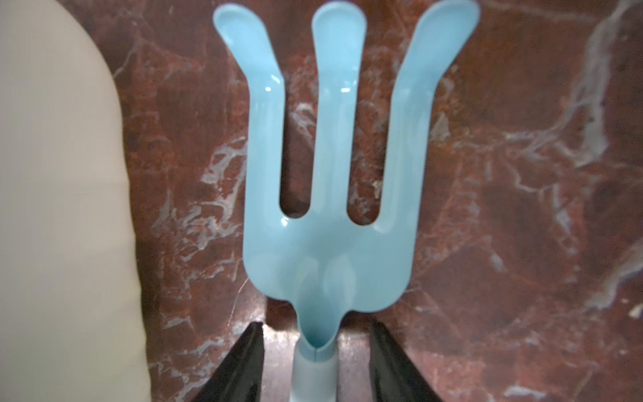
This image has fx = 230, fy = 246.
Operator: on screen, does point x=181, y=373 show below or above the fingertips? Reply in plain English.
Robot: In the camera image, point x=181, y=373 is below the fingertips.
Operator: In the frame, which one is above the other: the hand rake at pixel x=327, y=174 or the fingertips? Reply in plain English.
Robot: In the frame, the hand rake at pixel x=327, y=174 is above the fingertips.
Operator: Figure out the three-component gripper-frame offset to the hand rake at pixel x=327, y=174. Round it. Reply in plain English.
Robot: To bring the fingertips to the hand rake at pixel x=327, y=174, the gripper must move 0 cm right, 6 cm up and 2 cm forward.
